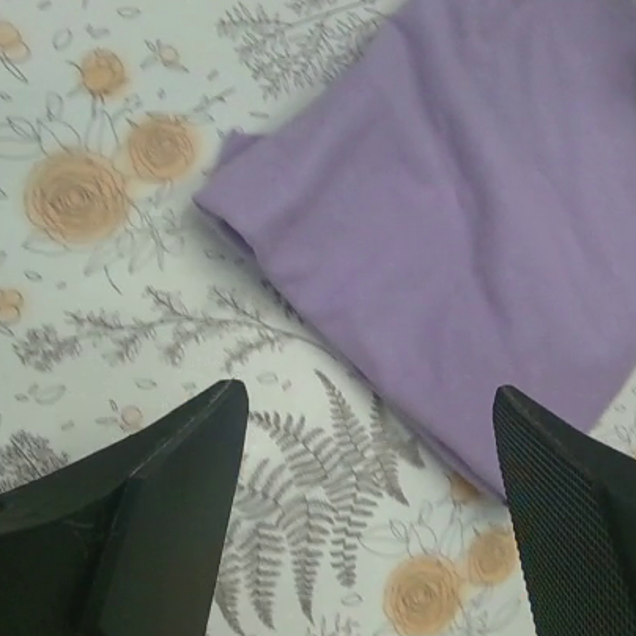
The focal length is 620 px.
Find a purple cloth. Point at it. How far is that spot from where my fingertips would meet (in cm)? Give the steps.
Where the fingertips would meet: pixel (364, 397), depth: about 14.9 cm
Purple cloth: pixel (493, 210), depth: about 30.6 cm
Ahead = object depth - fingertip depth = 30.6 - 14.9 = 15.7 cm
Right of the fingertips: about 6.3 cm
Down from the fingertips: about -7.4 cm
Distance = sqrt(ahead^2 + right^2 + down^2) = sqrt(15.7^2 + 6.3^2 + (-7.4)^2) = 18.5 cm
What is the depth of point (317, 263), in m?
0.272
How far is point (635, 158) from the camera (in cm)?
33.2
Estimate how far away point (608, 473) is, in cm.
9.0
